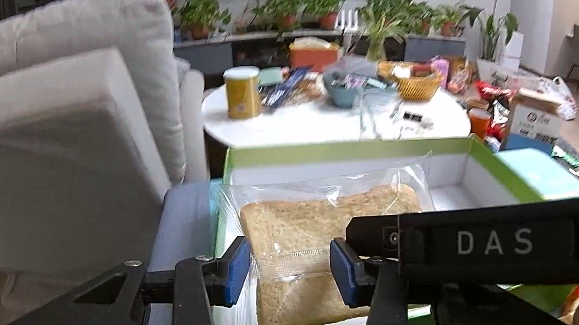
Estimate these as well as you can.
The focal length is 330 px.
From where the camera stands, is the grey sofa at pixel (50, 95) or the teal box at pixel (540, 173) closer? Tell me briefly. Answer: the grey sofa
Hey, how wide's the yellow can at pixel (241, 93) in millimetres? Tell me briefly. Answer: roughly 79 mm
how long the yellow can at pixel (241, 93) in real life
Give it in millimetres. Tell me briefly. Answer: Roughly 136 mm at its longest.
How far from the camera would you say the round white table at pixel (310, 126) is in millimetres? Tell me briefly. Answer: Roughly 753 mm.
